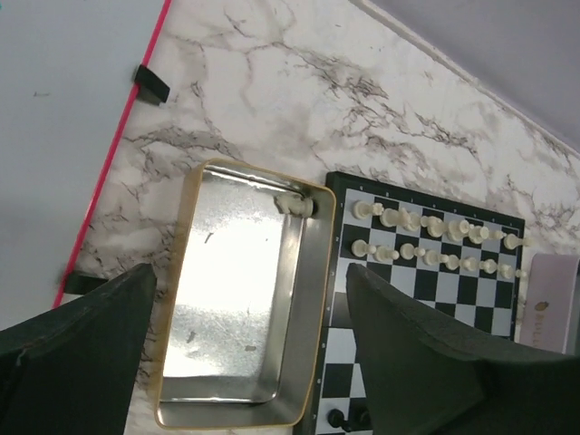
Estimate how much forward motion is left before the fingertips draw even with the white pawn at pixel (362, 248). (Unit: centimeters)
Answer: approx. 13.4 centimeters
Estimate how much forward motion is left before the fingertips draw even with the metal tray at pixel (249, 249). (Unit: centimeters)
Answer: approx. 12.0 centimeters
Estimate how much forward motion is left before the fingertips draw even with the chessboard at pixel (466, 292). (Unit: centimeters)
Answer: approx. 13.5 centimeters
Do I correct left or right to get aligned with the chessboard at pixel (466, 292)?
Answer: right
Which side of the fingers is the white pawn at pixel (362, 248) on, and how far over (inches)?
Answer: 3.8 inches to the right
